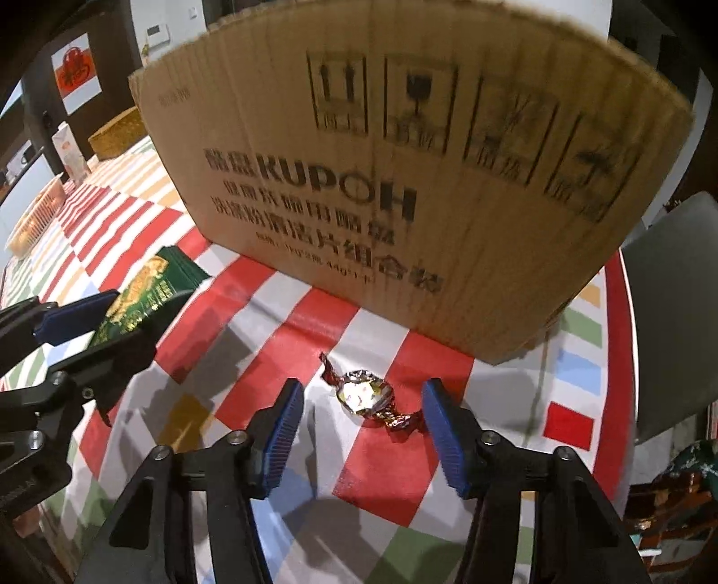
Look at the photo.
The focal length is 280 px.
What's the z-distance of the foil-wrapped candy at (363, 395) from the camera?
It's about 12.2 cm away.
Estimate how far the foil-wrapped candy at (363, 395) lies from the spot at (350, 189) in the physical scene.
Best guess: 8.8 cm.
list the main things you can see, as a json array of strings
["cardboard box", "wrapped candy", "green packet", "tablecloth", "robot grippers", "basket", "gray chair"]
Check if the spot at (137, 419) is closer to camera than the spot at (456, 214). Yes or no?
no
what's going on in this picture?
black gripper fingers are on either side of a shiny wrapped candy on a table, with a big cardboard box behind it and a green packet by another gripper on the left.
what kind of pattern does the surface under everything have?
it has stripes and blocks of color, mostly red and white with some green, blue and orange.
